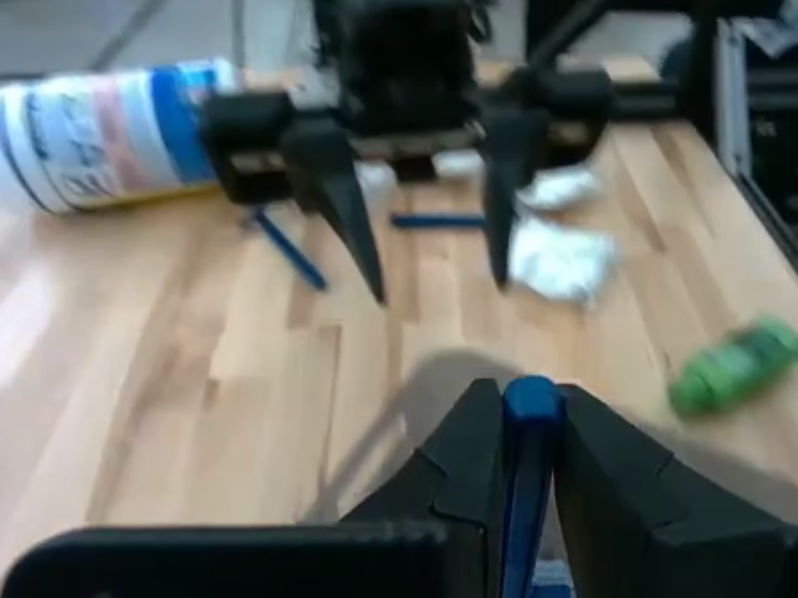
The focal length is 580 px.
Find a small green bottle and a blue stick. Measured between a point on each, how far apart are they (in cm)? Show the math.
Small green bottle: pixel (739, 365), depth ≈ 36.6 cm
Blue stick: pixel (286, 247), depth ≈ 47.8 cm
Gap in the image plane ≈ 33.5 cm
Depth gap = 47.8 − 36.6 = 11.2 cm
Straight-line distance = √(gap in the image plane² + depth gap²) = √(33.5² + 11.2²) = 35.3 cm
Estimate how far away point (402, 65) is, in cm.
26.2
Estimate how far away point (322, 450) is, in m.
0.351
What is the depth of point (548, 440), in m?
0.093
